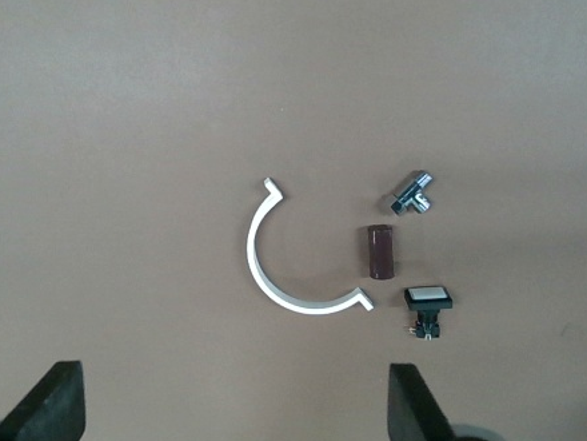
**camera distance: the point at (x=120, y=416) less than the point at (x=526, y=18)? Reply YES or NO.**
NO

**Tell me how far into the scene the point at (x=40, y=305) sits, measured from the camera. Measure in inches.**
Approximately 25.8 inches

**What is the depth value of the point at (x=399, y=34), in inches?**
Approximately 23.0 inches

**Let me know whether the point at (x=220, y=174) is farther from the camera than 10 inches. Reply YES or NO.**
YES

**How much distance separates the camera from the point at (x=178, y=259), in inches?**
Approximately 25.2 inches

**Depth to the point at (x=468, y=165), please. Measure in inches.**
Approximately 24.3 inches

